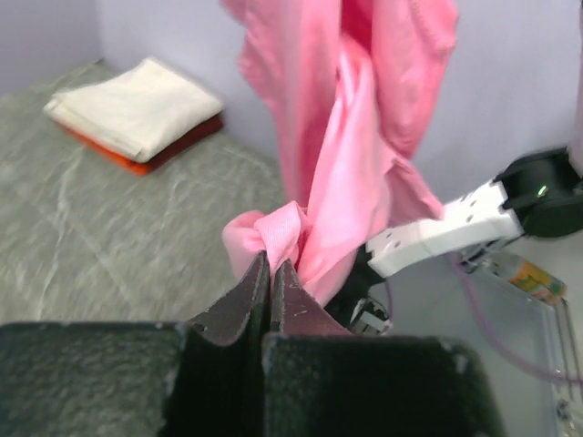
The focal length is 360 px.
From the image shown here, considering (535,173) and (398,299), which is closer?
(535,173)

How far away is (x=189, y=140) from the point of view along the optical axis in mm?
751

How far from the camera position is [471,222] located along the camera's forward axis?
0.425 meters

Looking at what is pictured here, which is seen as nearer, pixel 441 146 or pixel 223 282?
pixel 223 282

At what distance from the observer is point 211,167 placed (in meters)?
0.754

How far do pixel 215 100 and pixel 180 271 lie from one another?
1.360ft

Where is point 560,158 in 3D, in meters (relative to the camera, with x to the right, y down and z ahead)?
(0.307, -0.070, 0.400)

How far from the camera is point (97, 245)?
56.3 centimetres

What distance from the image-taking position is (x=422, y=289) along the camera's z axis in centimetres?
74.7

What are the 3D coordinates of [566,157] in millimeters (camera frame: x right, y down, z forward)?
(311, -71, 397)

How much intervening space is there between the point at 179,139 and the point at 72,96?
20.1 cm

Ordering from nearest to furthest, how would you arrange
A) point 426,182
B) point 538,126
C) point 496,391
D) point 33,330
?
point 33,330 → point 538,126 → point 496,391 → point 426,182

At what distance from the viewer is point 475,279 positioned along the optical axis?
82.4 cm

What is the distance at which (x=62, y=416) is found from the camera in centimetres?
2.9

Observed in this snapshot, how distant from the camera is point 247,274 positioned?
11.9cm

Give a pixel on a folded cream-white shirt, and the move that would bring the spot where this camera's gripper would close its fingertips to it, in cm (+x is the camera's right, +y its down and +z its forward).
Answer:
[137, 106], offset (-29.9, -24.6, 55.7)

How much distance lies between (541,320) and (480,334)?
21.0 centimetres

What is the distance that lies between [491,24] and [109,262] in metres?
0.699

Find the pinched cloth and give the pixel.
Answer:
[282,228]
